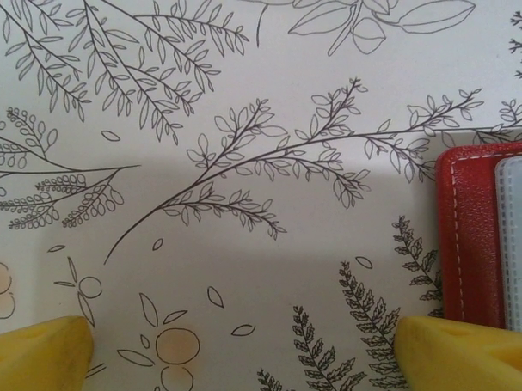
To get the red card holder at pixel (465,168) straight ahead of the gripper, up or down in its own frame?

Up

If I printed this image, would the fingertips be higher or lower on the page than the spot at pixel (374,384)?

Higher

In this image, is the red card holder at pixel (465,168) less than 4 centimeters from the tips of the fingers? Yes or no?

No

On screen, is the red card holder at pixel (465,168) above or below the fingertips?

Above

